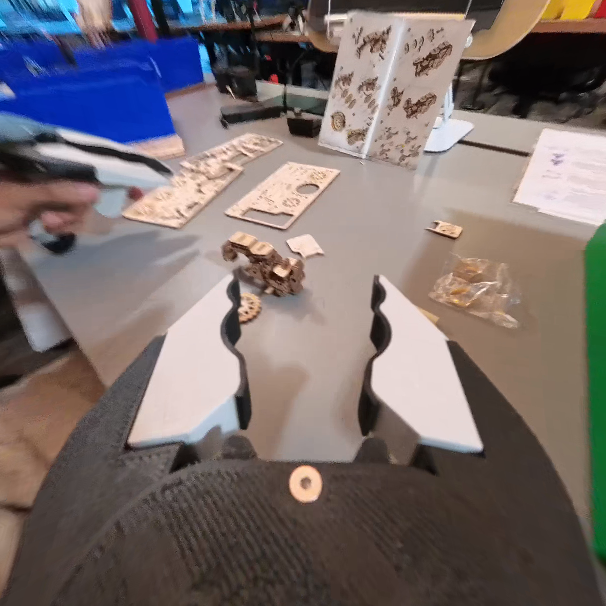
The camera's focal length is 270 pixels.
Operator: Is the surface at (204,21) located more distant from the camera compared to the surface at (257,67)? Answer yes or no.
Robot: yes
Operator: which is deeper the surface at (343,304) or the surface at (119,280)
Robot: the surface at (119,280)
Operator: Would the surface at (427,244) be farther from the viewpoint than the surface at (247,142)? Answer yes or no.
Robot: no
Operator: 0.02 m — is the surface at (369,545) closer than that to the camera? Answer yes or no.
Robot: no
